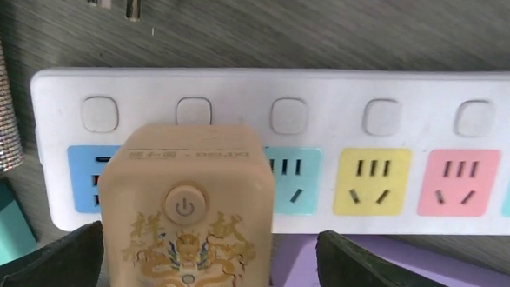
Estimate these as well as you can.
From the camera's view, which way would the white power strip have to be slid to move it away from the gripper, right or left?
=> right
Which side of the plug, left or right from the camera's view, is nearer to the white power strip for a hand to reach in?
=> right
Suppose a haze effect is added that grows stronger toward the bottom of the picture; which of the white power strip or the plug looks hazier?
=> the plug
